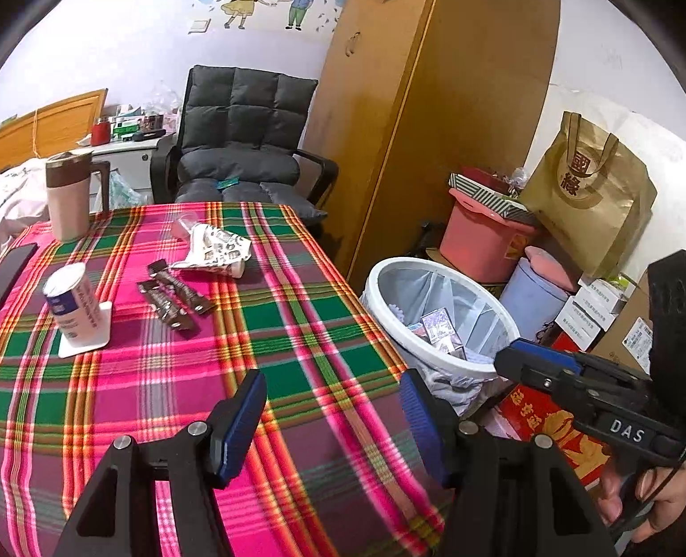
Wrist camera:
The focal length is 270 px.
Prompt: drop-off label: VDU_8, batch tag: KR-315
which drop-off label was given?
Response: The drop-off label is VDU_8.

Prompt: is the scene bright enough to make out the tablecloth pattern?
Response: Yes, the room is well lit and the plaid pattern shows clearly.

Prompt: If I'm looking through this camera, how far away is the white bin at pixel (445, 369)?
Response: 259 mm.

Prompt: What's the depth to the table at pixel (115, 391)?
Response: 139 mm.

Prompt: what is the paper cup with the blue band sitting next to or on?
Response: on a white coaster-like piece

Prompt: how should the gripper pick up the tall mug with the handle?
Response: Keep it upright and grip it around the body or by the handle, in case there's liquid inside.

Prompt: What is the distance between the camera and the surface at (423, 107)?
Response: 559 mm.

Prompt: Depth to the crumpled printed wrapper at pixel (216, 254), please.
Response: 297 mm.

